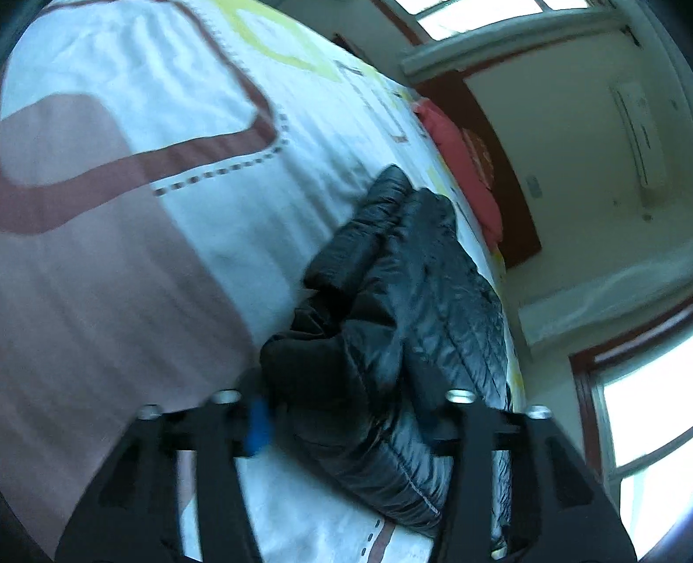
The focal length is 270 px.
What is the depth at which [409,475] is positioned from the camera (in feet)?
0.330

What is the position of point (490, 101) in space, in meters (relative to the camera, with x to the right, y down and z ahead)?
(0.939, -1.171, 1.278)

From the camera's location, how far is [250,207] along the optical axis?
14.1 cm

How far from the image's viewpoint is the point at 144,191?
9.1 cm

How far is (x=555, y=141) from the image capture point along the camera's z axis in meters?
1.233

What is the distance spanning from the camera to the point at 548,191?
1.443 meters

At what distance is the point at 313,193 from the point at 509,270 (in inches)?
80.83

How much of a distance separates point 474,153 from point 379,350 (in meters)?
1.437

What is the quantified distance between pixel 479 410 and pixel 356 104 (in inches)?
17.25

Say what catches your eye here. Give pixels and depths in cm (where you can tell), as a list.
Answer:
- bed [206, 241]: 11.3 cm
- black quilted puffer jacket [403, 302]
- dark brown headboard [500, 170]: 145.5 cm
- red pillow [467, 170]: 116.1 cm

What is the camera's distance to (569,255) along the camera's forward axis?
1.442 metres

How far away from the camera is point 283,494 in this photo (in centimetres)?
9.5

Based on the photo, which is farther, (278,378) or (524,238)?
(524,238)

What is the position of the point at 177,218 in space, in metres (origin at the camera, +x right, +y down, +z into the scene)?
(-0.077, -0.029, 0.103)

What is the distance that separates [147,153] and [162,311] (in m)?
0.080

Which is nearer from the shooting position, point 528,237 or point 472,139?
point 472,139

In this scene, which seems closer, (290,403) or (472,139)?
(290,403)

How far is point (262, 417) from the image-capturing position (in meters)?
0.073
